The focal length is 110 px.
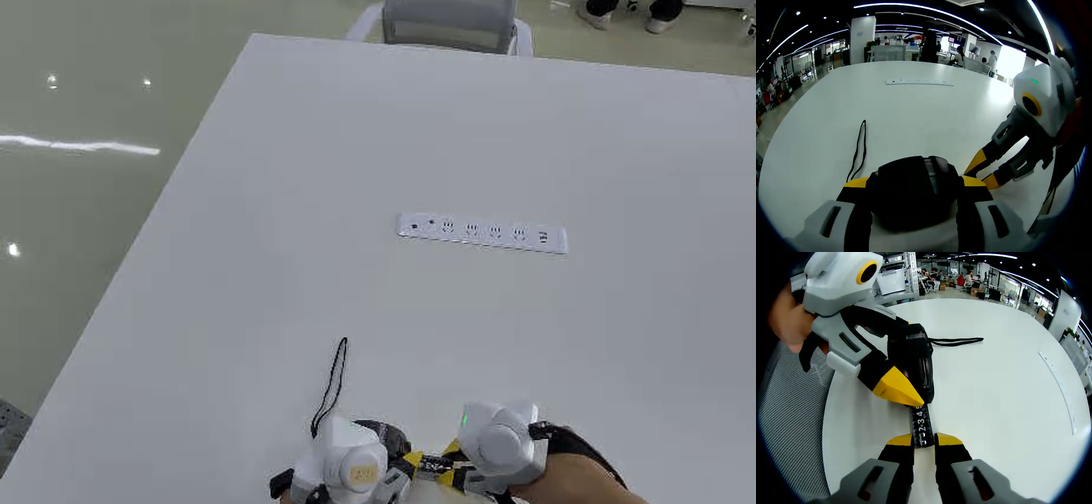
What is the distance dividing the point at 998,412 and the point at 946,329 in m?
0.218

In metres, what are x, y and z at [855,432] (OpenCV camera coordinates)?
(-0.103, 0.075, 0.126)

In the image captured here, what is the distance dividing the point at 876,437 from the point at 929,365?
11.4 cm

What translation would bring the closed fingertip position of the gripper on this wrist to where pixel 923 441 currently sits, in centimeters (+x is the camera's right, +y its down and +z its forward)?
(-0.7, 0.2, -1.9)

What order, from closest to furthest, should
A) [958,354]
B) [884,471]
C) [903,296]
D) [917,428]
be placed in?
[884,471] < [917,428] < [958,354] < [903,296]

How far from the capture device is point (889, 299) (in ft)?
2.371

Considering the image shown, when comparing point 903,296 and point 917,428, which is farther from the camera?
point 903,296

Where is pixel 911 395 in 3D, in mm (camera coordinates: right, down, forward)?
(-13, 12, 96)

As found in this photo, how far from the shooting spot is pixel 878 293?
2.886ft

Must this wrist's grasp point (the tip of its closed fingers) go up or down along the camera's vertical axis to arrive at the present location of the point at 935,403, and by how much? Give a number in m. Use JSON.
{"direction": "up", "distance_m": 0.033}

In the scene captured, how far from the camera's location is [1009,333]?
246 millimetres

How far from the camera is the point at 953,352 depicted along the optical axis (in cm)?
20.0

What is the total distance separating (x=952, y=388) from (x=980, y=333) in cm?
18.1

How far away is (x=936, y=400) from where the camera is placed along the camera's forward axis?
0.492ft

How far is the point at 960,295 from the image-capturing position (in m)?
2.778

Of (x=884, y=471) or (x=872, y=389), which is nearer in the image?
(x=884, y=471)

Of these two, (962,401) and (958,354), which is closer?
(962,401)

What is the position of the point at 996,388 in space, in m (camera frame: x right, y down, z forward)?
(0.113, 0.010, 0.152)

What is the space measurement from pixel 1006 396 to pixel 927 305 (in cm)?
41.8

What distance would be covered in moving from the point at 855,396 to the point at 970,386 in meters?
0.187

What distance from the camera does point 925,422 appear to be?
0.118 metres

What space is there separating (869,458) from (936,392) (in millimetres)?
134

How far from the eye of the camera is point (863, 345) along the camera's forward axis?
0.261 feet

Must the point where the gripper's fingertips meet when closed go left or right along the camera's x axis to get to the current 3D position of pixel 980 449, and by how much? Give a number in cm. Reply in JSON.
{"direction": "right", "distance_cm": 6.3}

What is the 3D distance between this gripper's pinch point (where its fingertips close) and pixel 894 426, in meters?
0.046

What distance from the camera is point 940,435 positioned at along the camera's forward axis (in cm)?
9.8

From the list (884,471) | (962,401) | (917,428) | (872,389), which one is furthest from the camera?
(962,401)
